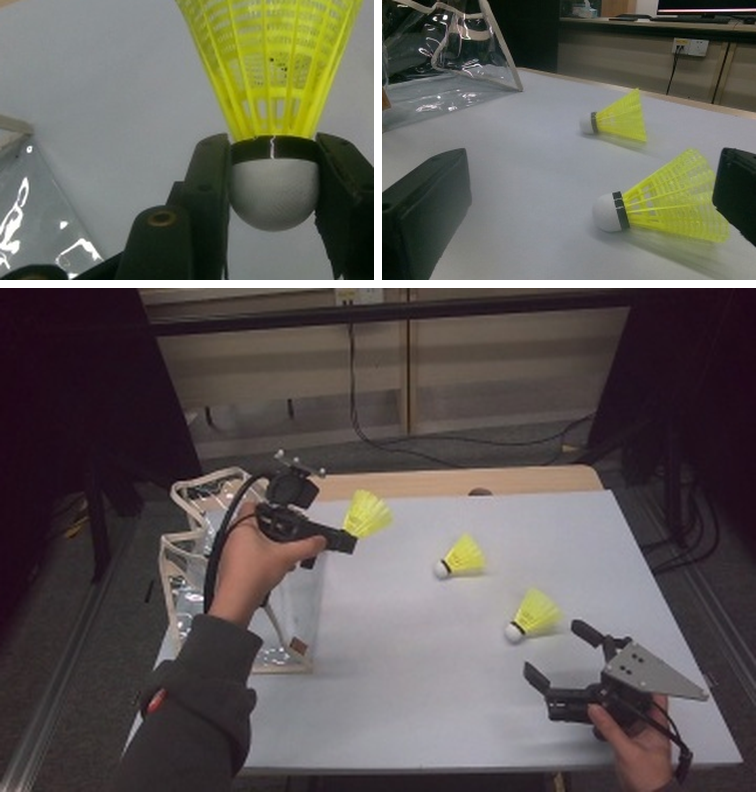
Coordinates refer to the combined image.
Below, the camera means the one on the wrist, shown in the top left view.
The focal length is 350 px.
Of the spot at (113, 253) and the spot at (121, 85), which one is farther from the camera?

The spot at (121, 85).

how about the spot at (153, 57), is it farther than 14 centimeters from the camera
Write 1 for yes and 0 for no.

1

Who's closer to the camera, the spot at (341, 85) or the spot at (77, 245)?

The spot at (77, 245).

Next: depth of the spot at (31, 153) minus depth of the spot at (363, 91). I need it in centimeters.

-5.3 centimeters.

